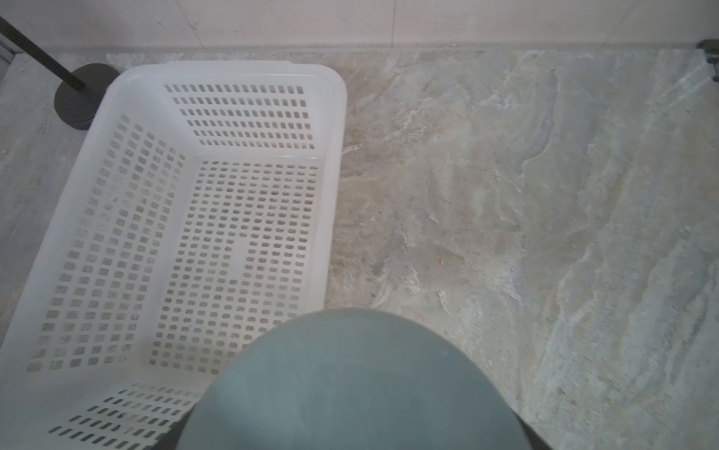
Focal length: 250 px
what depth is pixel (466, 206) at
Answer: roughly 12.6 in
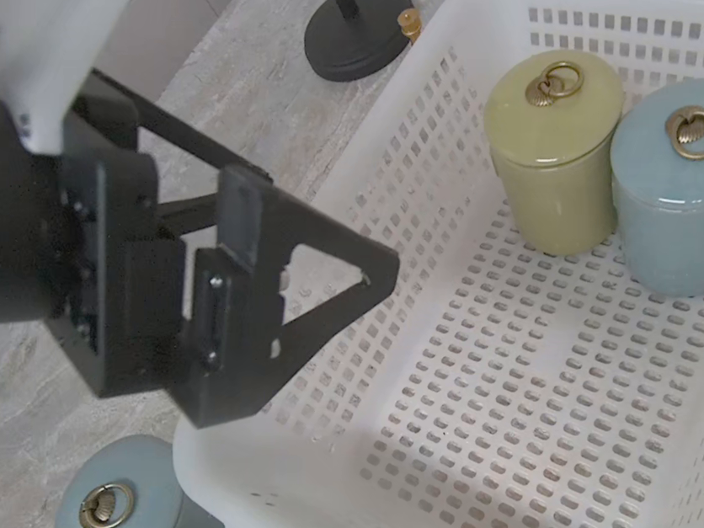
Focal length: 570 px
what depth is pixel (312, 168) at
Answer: roughly 22.3 in
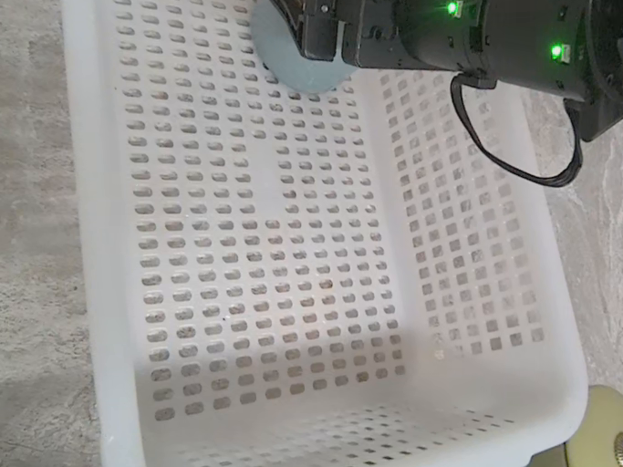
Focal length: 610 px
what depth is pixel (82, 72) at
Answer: roughly 9.4 in
